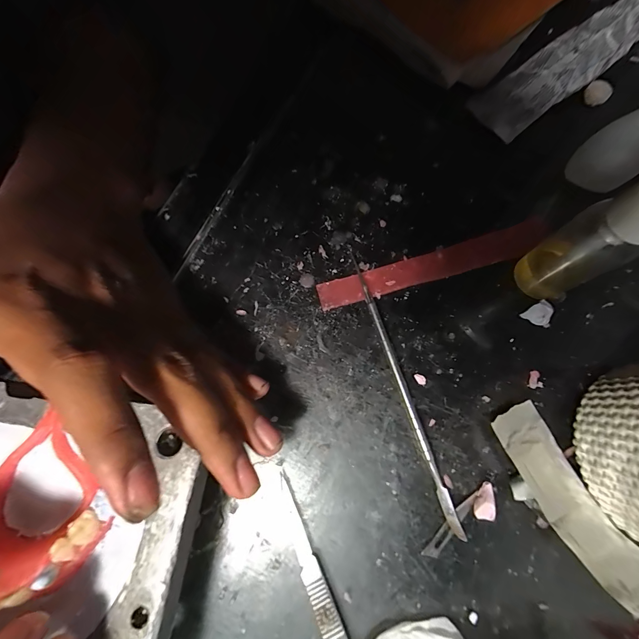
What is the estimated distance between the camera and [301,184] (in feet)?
0.693

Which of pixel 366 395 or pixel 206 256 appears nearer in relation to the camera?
pixel 366 395

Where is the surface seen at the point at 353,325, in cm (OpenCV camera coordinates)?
(2.1, 0.2, 18.9)

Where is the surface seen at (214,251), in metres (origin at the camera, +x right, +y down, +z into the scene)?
(-0.065, -0.044, 0.209)

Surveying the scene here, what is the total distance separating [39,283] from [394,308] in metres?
0.162

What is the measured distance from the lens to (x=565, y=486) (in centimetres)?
15.7

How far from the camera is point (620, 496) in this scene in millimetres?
135

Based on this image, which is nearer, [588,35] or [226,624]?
[226,624]

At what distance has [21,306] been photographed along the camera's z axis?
0.403ft

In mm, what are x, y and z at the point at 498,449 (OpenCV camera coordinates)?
(96, 68, 170)

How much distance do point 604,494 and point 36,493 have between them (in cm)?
24.9

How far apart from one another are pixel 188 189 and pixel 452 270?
180 mm

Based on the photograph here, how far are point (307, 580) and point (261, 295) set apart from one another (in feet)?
0.479

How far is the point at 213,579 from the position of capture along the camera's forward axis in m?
0.169

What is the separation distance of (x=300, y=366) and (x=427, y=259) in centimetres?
9.8

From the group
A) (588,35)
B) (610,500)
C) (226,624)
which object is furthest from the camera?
(588,35)

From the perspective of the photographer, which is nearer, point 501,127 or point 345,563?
point 345,563

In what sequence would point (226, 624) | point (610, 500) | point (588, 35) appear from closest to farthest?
point (610, 500)
point (226, 624)
point (588, 35)

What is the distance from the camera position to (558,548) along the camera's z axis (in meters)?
0.158

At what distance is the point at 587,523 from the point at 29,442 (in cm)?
25.1

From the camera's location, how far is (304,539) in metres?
0.168

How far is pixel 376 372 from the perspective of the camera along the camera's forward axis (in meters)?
0.183

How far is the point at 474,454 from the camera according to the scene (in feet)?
0.558
